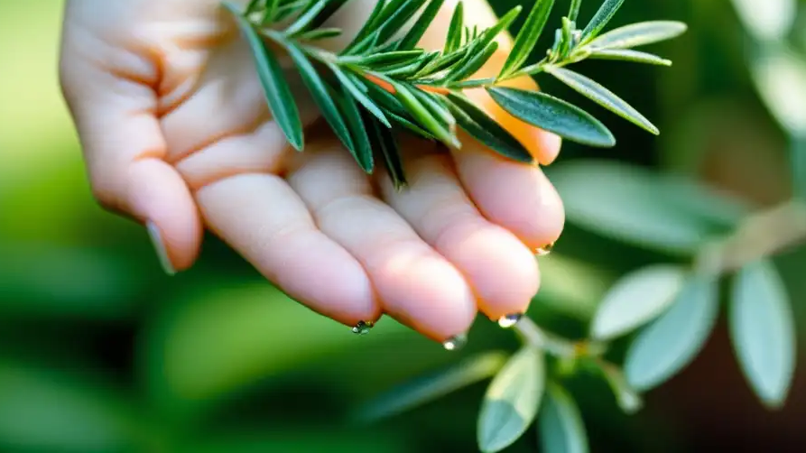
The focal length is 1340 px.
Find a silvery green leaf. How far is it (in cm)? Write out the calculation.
Pixel: (643, 206)
Edges: (547, 174), (732, 224)
Apparent size = sqrt((732 - 547)^2 + (224 - 174)^2) = 192 px
Actual size ≈ 6.7 cm
Depth = focal length * actual size / apparent size = 1340 * 6.7 / 192 = 46.8 cm
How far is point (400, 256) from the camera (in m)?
0.338
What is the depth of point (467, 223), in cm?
34.7
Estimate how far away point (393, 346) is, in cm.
52.3
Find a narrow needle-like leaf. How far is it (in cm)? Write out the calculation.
Pixel: (552, 115)
Edges: (486, 89), (614, 140)
Apparent size = sqrt((614 - 486)^2 + (140 - 89)^2) = 138 px
Actual size ≈ 3.4 cm
Depth = focal length * actual size / apparent size = 1340 * 3.4 / 138 = 33.0 cm
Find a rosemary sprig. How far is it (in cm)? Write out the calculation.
Pixel: (431, 77)
Edges: (243, 36), (668, 62)
Apparent size = sqrt((668 - 243)^2 + (62 - 36)^2) = 426 px
Actual size ≈ 11.0 cm
Depth = focal length * actual size / apparent size = 1340 * 11.0 / 426 = 34.6 cm
